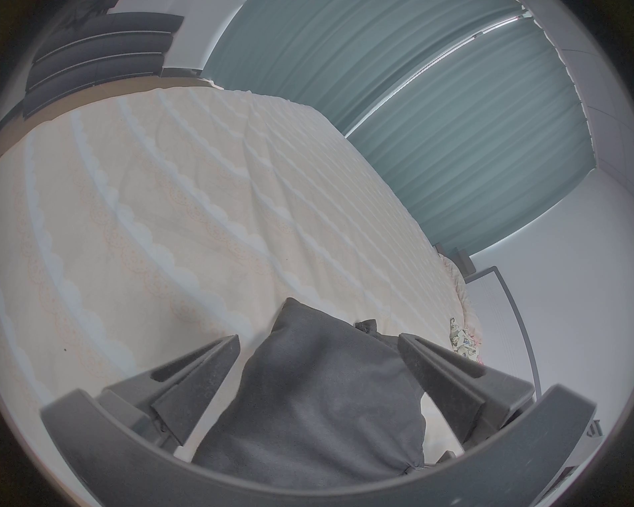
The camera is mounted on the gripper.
Tell me if the spot at pixel (304, 191) is farther away than the spot at pixel (168, 225).
yes
From where this photo was taken, how far away is the spot at pixel (288, 200)?
around 0.262 m
Camera-to-spot at pixel (417, 132) range?
around 1.047 m
What depth does the camera see the spot at pixel (338, 203) at?
around 0.382 m
Compute the depth of the spot at pixel (464, 352) in camera coordinates.
around 0.510 m
For the log: distance between the spot at pixel (396, 172) and the spot at pixel (288, 200)?
around 1.394 m
Depth reading at the spot at pixel (396, 172)?
around 1.298 m
